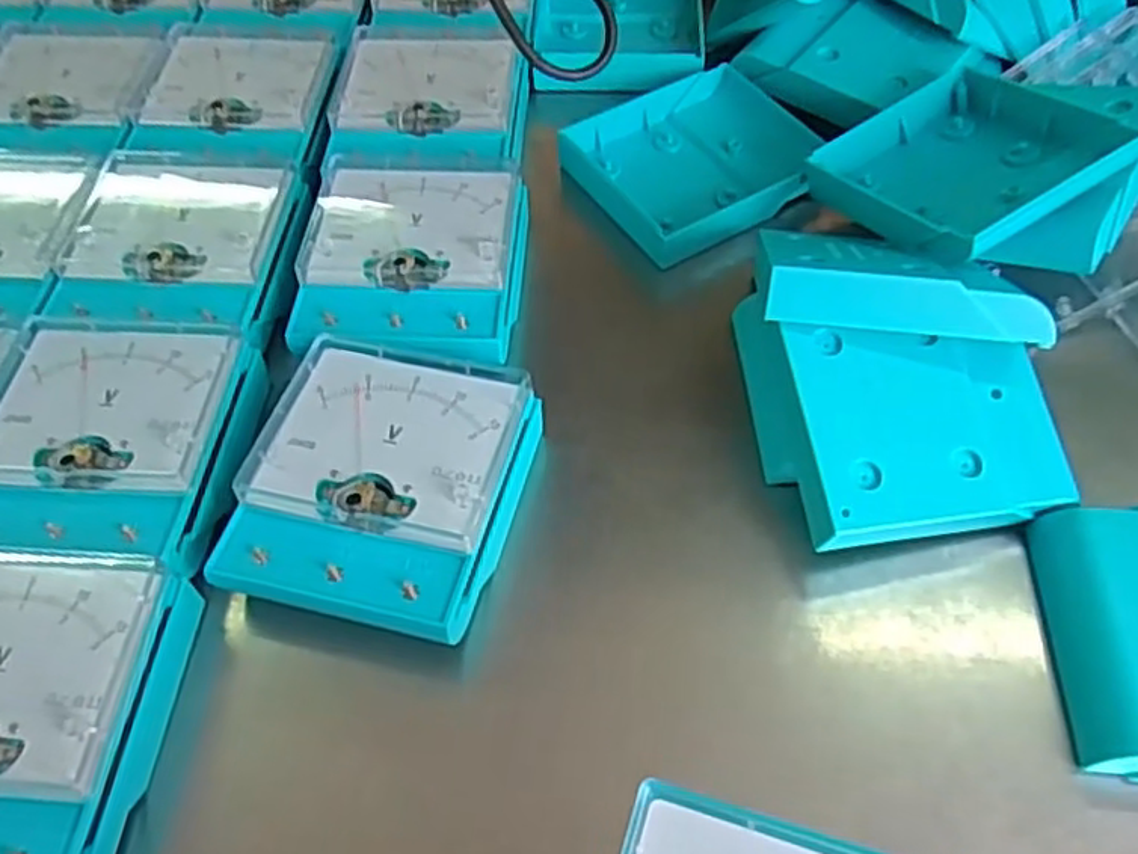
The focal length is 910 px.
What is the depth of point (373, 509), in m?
0.357
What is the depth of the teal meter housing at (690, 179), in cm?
50.2
